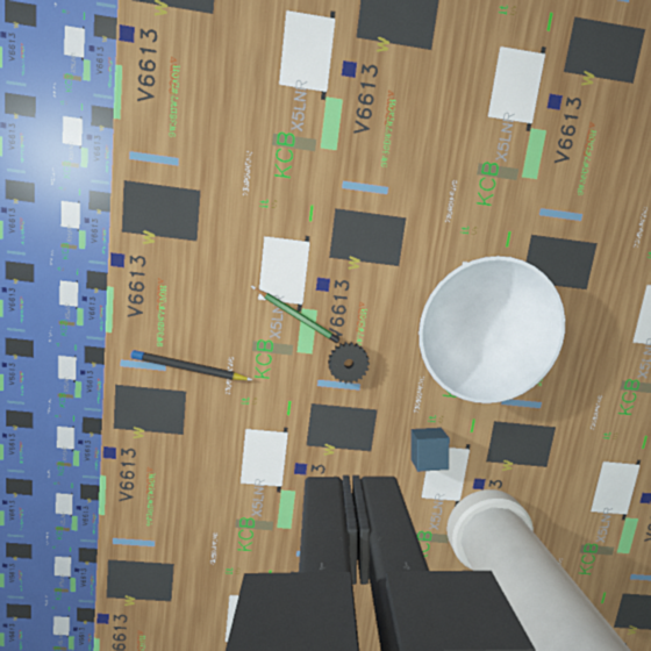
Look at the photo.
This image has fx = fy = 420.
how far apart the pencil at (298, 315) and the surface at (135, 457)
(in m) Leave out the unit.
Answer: 0.226
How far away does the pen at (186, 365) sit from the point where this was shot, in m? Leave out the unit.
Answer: 0.417
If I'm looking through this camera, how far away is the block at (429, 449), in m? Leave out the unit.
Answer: 0.427
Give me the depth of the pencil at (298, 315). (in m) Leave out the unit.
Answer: 0.417
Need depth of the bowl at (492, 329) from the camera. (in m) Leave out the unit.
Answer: 0.434
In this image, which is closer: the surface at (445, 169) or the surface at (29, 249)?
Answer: surface at (445, 169)
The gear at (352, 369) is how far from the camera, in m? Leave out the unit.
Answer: 0.425
